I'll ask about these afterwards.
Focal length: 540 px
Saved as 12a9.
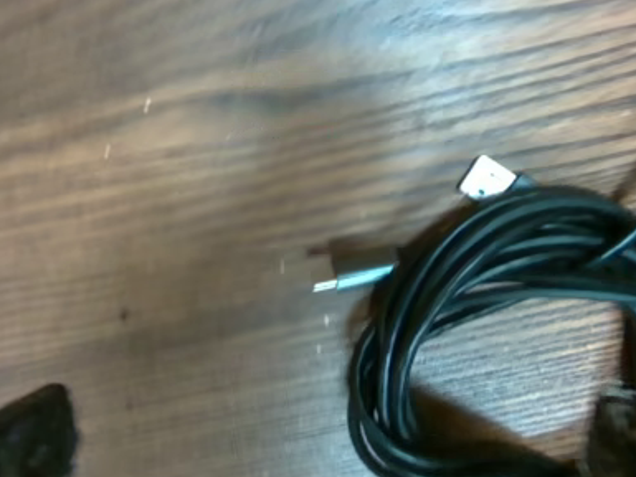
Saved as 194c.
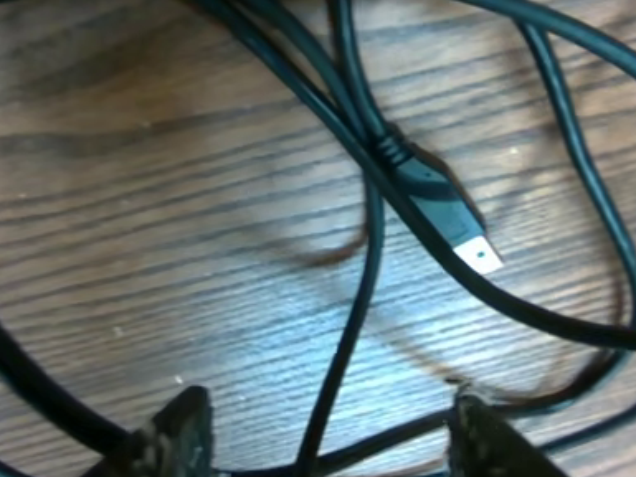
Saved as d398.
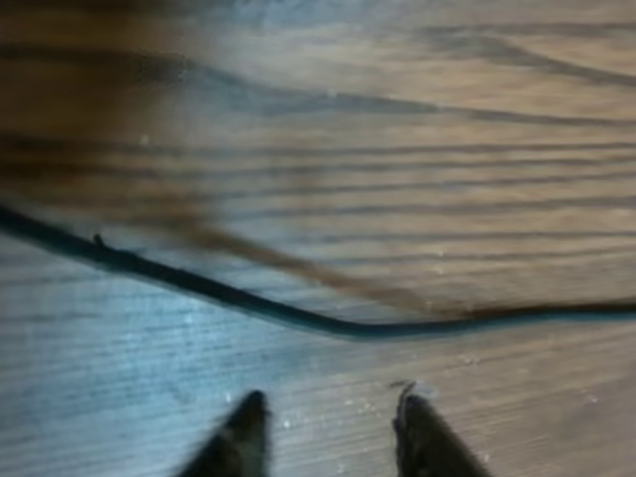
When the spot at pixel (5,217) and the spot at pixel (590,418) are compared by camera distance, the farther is the spot at pixel (590,418).
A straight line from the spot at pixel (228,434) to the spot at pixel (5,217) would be 0.054 m long.
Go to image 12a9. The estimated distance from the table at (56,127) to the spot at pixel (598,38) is 0.166 m.
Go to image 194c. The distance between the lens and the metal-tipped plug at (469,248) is 0.146 m.
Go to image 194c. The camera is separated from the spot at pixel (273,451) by 0.174 m.
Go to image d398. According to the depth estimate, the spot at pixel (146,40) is 0.086 m from the camera.
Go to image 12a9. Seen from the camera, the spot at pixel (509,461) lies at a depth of 0.175 m.
